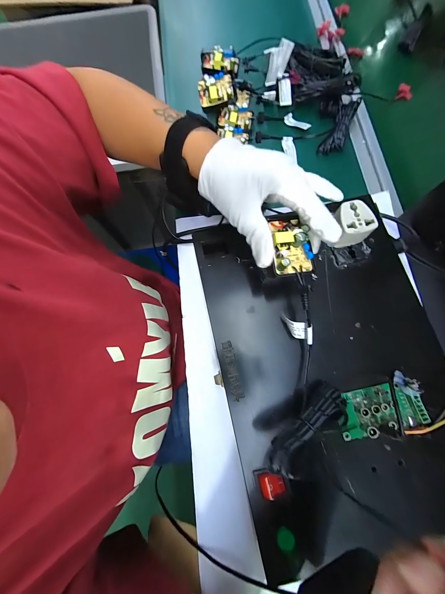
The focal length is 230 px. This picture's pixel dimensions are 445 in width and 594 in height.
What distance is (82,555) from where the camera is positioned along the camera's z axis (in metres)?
0.171

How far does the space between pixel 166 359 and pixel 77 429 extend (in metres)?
0.107

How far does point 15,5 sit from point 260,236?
109.2cm

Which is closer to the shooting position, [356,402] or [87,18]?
[356,402]

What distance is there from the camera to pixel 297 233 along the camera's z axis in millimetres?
204

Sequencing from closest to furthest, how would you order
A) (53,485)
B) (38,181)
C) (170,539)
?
(53,485)
(38,181)
(170,539)

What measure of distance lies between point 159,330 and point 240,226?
0.469 ft

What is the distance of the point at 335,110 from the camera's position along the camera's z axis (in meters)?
0.379

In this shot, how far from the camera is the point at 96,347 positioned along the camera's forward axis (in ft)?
0.668

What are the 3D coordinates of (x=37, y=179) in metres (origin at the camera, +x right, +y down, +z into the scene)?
(-0.150, -0.095, 0.187)

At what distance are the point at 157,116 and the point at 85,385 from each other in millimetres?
255

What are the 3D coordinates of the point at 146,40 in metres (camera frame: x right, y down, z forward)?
(-0.179, -0.602, 0.543)

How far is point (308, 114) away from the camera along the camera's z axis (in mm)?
382

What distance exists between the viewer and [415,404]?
0.707ft

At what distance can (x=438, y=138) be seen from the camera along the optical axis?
1.503 ft

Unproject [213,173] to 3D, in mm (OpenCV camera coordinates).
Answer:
(-8, -109, 204)

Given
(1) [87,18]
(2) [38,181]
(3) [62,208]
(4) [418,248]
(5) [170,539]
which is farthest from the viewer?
(1) [87,18]

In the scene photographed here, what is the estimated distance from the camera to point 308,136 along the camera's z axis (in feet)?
1.222

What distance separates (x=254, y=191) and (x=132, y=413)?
0.244 meters

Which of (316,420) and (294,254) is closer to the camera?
(316,420)

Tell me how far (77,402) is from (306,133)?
470 millimetres

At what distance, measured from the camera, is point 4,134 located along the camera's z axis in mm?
162

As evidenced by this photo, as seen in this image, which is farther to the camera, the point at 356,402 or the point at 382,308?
the point at 382,308
